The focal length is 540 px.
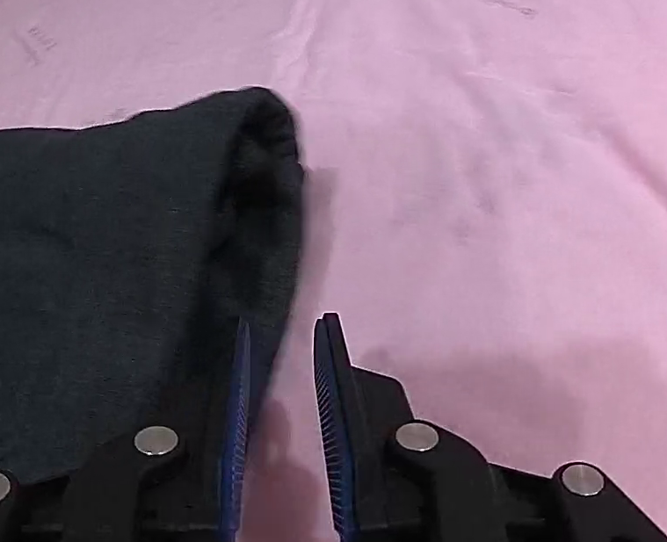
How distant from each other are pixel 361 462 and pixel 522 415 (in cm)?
7.7

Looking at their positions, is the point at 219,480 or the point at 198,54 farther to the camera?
the point at 198,54

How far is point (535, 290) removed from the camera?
0.531 feet

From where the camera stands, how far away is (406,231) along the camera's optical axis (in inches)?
7.29

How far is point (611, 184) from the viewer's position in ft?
0.57

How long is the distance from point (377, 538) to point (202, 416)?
0.04m

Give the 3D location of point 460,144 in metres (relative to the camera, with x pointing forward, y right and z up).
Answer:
(0.201, 0.050, 0.047)

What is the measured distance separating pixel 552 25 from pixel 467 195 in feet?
0.36

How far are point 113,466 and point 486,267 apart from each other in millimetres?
130

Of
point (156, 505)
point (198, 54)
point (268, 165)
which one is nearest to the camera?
point (156, 505)

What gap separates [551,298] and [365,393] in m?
0.09

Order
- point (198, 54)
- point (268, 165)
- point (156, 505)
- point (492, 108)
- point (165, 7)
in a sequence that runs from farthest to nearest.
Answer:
point (165, 7) > point (198, 54) > point (492, 108) > point (268, 165) > point (156, 505)

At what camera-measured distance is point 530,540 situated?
0.07 m

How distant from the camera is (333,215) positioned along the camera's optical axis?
0.20 meters

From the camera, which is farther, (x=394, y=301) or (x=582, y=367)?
(x=394, y=301)

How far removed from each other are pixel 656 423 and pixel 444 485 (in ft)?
0.31

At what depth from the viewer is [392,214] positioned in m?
0.19

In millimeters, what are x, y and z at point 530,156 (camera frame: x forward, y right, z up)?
(190, 74, 40)

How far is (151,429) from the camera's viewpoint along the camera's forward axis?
0.270 feet

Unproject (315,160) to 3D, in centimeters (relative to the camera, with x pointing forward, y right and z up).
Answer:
(21.4, -0.7, 4.4)

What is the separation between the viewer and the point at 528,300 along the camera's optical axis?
161 millimetres

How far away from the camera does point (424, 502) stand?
76 millimetres

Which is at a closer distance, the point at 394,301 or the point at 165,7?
the point at 394,301
